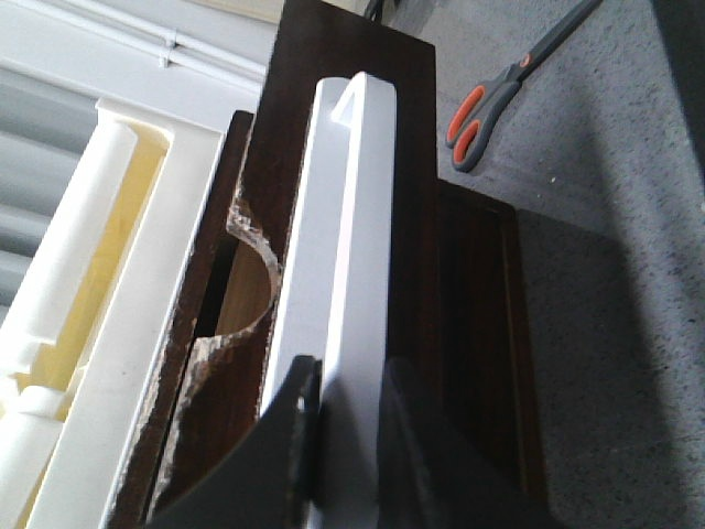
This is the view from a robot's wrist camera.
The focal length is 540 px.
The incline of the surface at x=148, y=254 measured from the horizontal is 90°.
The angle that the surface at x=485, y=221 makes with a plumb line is 1°.
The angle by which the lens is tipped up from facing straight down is 73°.
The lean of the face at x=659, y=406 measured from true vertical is 90°.
